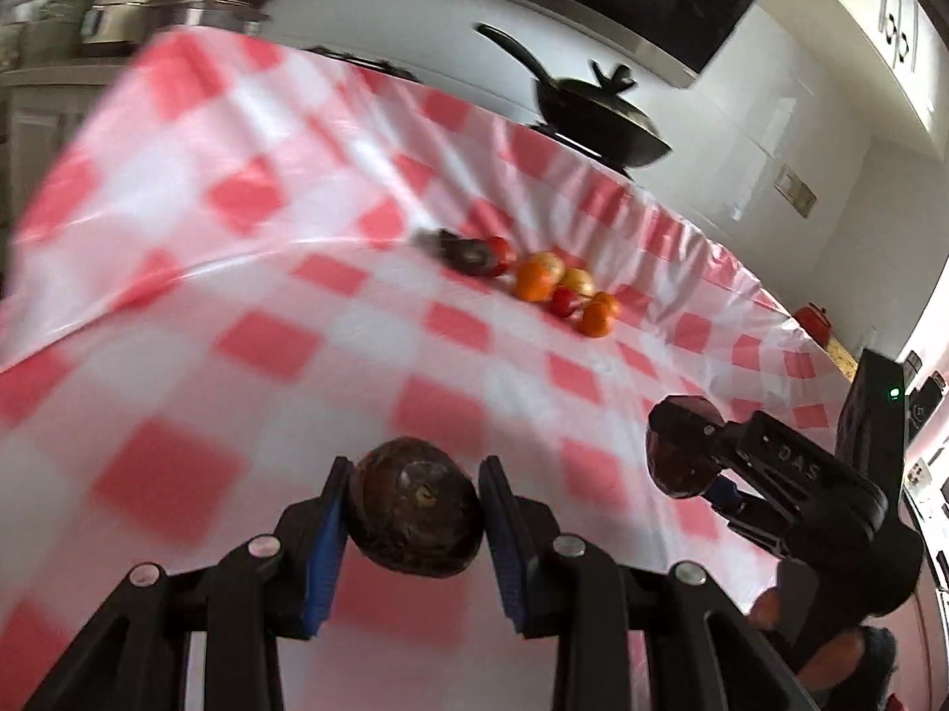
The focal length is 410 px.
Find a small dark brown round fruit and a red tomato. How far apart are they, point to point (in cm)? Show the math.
Small dark brown round fruit: pixel (415, 517), depth ≈ 9.8 cm
Red tomato: pixel (504, 254), depth ≈ 44.2 cm
Difference in the image plane ≈ 18.9 cm
Depth difference = 44.2 − 9.8 = 34.4 cm
Total distance = √(difference in the image plane² + depth difference²) = √(18.9² + 34.4²) = 39.3 cm
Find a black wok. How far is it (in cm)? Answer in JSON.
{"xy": [586, 112], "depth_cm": 55.7}
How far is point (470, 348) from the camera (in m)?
0.314
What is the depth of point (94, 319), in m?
0.185
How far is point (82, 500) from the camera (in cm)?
12.3
